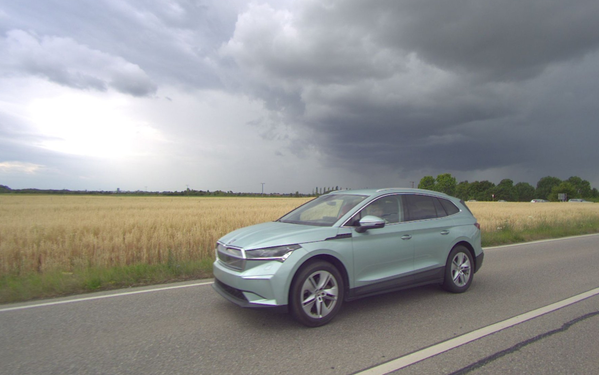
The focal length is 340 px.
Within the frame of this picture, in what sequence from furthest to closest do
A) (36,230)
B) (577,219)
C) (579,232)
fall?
(577,219) > (579,232) > (36,230)

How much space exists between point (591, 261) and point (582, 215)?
46.9ft

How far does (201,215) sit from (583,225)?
1816cm

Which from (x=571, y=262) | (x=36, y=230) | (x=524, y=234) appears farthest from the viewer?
(x=524, y=234)

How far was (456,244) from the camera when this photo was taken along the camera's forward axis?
5297 millimetres

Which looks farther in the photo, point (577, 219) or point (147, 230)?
point (577, 219)

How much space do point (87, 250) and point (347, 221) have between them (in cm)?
559

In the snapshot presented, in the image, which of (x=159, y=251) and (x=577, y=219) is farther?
(x=577, y=219)

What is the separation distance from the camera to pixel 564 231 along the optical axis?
14.8 meters

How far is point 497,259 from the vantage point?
590 cm

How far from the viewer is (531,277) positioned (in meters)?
6.19

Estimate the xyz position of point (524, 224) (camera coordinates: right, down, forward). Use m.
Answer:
(9.50, 1.50, 14.09)

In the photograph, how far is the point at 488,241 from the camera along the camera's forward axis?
5.86 m

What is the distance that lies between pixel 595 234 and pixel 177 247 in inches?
635

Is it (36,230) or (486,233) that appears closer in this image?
(486,233)

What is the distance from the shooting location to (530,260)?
7.81m

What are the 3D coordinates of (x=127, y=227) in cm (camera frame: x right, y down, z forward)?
(-414, 94, 810)

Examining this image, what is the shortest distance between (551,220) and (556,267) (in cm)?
1232

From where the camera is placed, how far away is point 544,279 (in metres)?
6.01

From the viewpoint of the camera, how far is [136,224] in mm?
8218

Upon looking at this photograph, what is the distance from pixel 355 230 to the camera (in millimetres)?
4389

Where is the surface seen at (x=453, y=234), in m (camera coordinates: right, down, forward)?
(2.43, 0.72, 5.25)

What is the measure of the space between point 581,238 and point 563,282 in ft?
29.2
